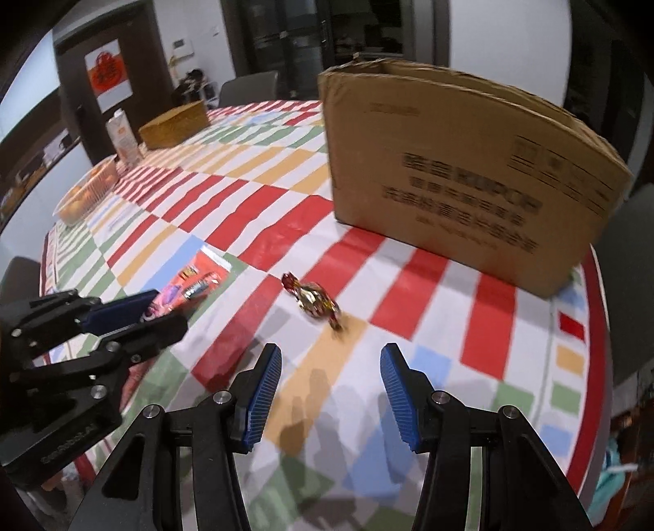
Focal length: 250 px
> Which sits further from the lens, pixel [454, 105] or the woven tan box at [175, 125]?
woven tan box at [175, 125]
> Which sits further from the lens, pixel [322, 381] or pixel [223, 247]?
pixel [223, 247]
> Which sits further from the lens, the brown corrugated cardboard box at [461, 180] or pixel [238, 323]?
pixel [238, 323]
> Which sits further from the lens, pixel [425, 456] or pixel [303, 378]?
pixel [303, 378]
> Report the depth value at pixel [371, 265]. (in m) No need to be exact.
0.22
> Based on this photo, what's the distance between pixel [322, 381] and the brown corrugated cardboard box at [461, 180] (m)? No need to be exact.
0.17
